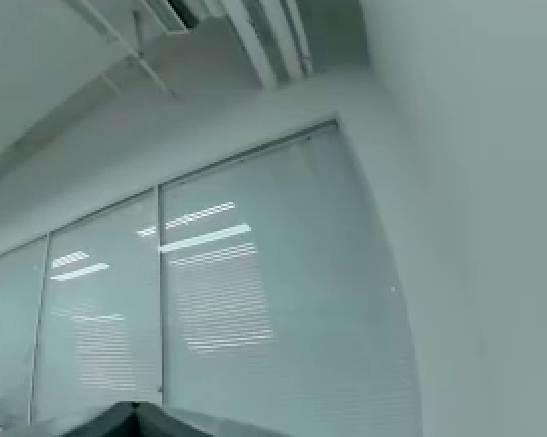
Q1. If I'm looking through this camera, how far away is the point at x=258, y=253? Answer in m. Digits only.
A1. 1.490

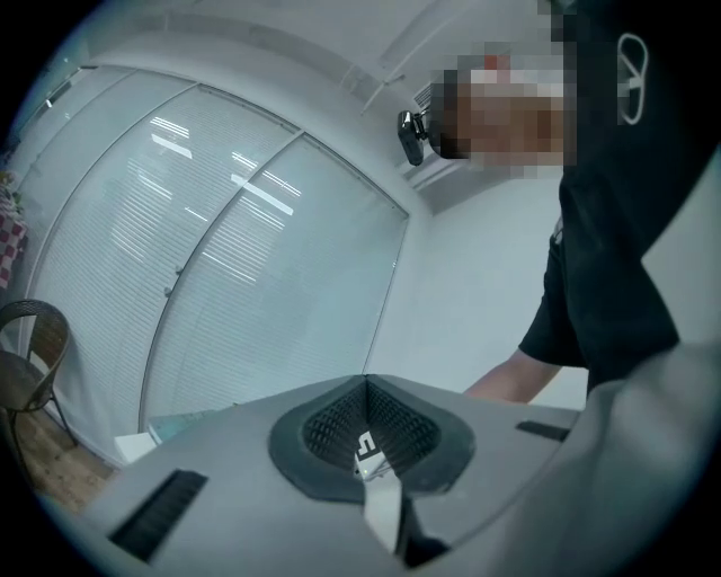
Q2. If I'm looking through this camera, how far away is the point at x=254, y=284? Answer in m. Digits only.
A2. 0.736

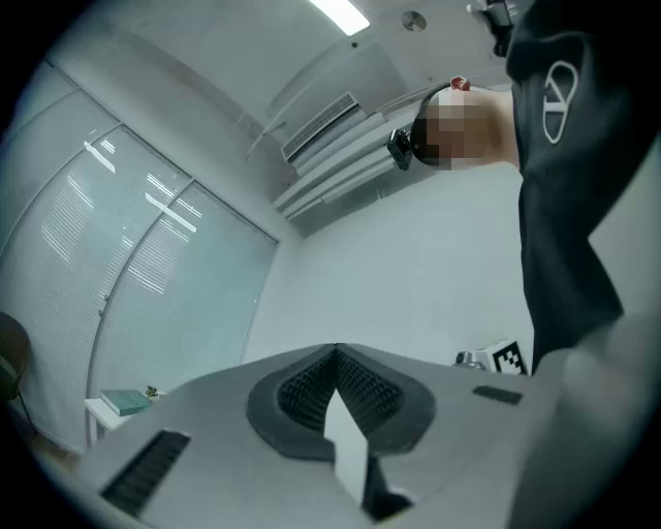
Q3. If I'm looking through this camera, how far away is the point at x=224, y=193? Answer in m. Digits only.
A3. 1.299

